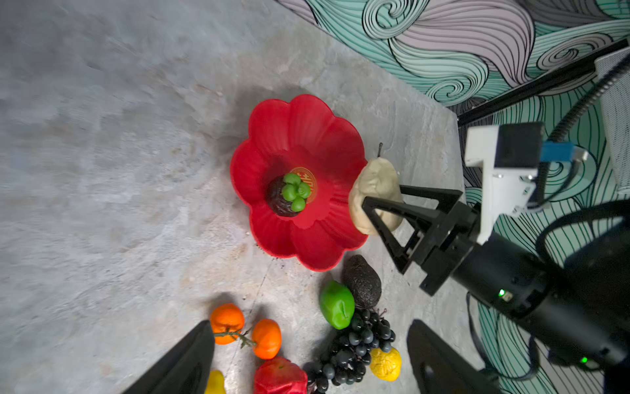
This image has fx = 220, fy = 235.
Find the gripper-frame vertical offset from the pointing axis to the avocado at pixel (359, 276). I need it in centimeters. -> The gripper should go 17.6 centimeters down.
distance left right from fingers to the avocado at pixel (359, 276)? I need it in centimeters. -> That's 8.4 centimeters to the right.
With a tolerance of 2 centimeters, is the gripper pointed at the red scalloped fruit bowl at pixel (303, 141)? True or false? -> True
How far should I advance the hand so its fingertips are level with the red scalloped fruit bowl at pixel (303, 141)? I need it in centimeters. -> Roughly 33.0 centimeters ahead of the tips.
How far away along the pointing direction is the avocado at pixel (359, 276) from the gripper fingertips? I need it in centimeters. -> About 21.0 centimeters.
